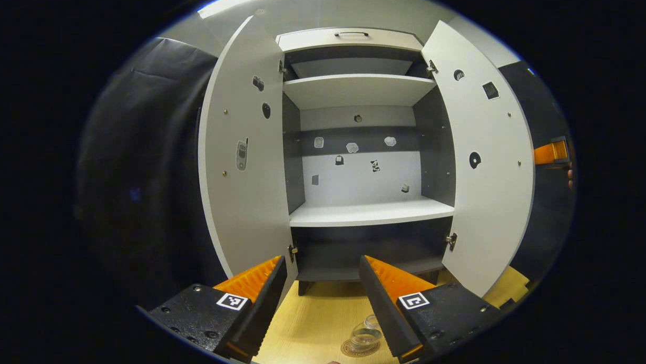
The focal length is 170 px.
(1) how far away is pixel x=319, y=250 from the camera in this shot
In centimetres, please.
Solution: Roughly 58.5 centimetres.
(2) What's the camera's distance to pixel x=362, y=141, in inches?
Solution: Close to 25.3 inches.
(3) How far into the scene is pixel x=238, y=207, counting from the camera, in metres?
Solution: Its depth is about 0.217 metres.
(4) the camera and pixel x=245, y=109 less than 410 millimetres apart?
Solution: Yes
